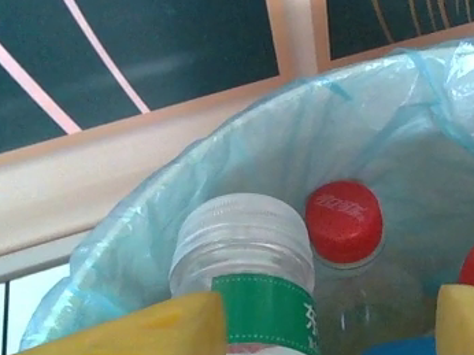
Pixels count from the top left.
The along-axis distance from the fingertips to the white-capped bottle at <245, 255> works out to 58 millimeters.
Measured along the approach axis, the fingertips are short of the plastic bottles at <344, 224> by 102 millimeters.
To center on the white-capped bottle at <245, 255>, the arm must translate left.
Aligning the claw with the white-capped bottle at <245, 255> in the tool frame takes 23 millimeters left and 36 millimeters down.
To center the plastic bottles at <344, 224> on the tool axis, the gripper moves 9 millimeters right and 58 millimeters down.
